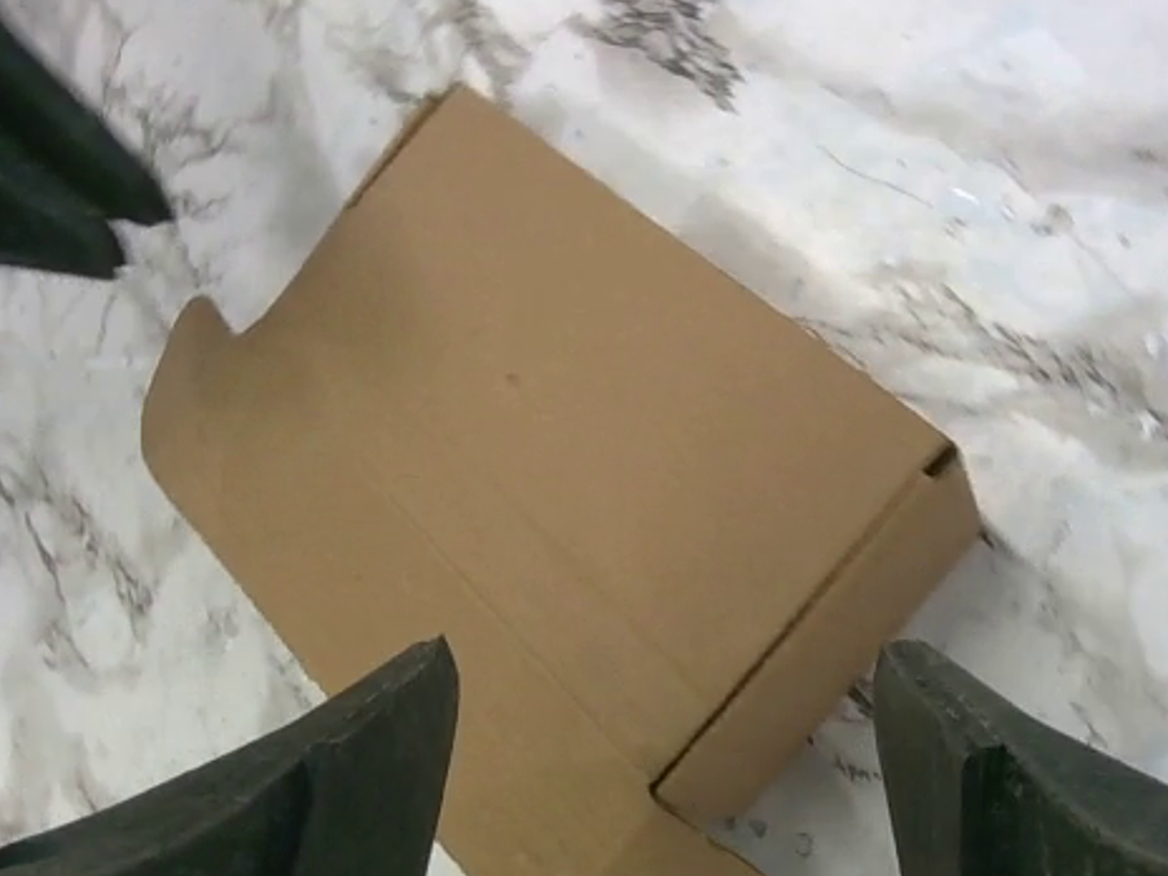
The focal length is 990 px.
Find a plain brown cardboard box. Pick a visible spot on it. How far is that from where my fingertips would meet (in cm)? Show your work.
Where the fingertips would meet: pixel (664, 657), depth: about 14.9 cm
Plain brown cardboard box: pixel (512, 431), depth: about 23.3 cm
Ahead = object depth - fingertip depth = 23.3 - 14.9 = 8.4 cm
Right of the fingertips: about -4.0 cm
Down from the fingertips: about -4.3 cm
Total distance = sqrt(ahead^2 + right^2 + down^2) = sqrt(8.4^2 + (-4.0)^2 + (-4.3)^2) = 10.2 cm
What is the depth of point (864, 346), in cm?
26.0
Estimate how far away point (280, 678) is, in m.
0.32
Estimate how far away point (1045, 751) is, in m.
0.10
